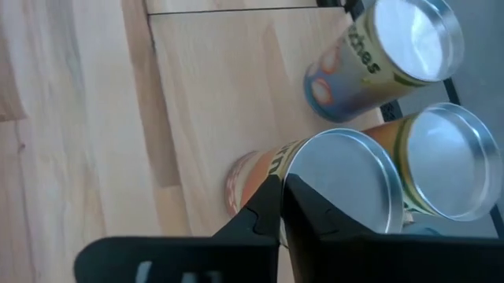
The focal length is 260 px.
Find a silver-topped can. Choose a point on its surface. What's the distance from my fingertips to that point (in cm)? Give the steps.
Where the fingertips would meet: at (278, 187), depth ≈ 10.9 cm
Silver-topped can: at (396, 53), depth ≈ 15.7 cm
Forward = object depth - fingertip depth = 15.7 - 10.9 = 4.8 cm
Right of the fingertips ≈ 7.7 cm
Down from the fingertips ≈ -7.4 cm
Distance = √(forward² + right² + down²) = √(4.8² + 7.7² + (-7.4)²) = 11.7 cm
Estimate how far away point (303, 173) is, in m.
0.12
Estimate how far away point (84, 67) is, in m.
0.24
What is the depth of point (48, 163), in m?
0.22
